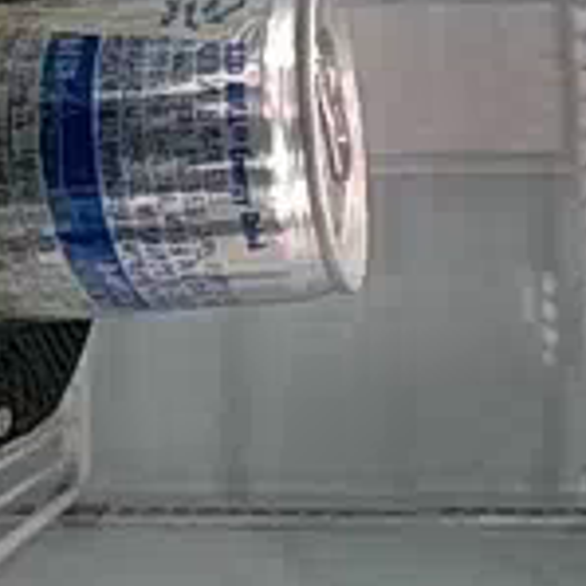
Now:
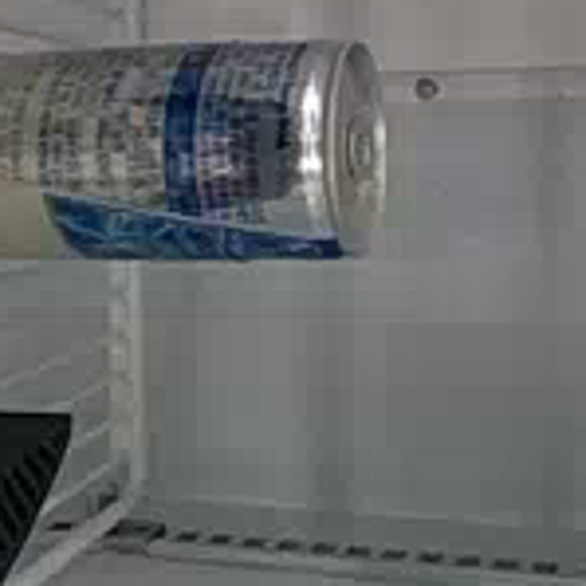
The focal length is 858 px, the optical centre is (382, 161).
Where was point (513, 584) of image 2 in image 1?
[374, 521]
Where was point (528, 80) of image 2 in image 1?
[382, 163]
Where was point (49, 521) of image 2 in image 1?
[17, 503]
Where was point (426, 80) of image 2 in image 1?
hidden
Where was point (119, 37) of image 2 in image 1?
hidden
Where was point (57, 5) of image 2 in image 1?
hidden
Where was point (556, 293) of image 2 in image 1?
[403, 316]
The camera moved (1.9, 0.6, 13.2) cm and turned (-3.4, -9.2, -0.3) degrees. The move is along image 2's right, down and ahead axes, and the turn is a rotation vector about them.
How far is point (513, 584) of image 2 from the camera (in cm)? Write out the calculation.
In image 1: (374, 521)
Lens distortion: small
Without the rotation = (374, 521) rotated by (3.4, 9.2, 0.3) degrees = (510, 466)
Shift in y = 466 − 584 = -118 px
Pixels from centre = 466 − 161 = 305 px
Depth = (focal length × move down − pixels from centre × move ahead) ÷ shift = (858 × 0.6 − 305 × 13.2) ÷ (-118) = (514.8 − 4026) ÷ (-118) = -3511.2 ÷ (-118) = 29.8 cm
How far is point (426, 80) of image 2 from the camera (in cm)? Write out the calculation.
In image 1: hidden, so can't triangulate
Depth by eye ≈ 35.3 cm
